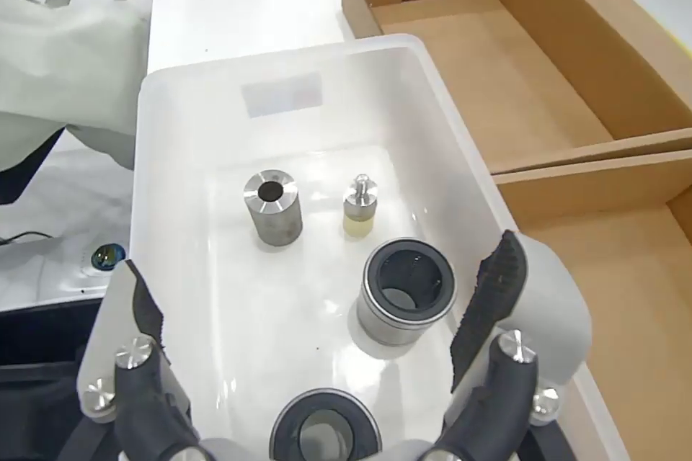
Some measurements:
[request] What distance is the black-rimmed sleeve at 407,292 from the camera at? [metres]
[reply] approximately 0.249 m
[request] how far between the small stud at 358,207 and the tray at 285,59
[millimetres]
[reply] approximately 113 mm
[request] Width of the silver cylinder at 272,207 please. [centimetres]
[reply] approximately 3.4 cm
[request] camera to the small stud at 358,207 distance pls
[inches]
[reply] approximately 9.4 in
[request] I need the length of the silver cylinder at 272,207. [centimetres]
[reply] approximately 5.8 cm
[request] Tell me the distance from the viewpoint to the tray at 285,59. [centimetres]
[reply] approximately 23.3 cm
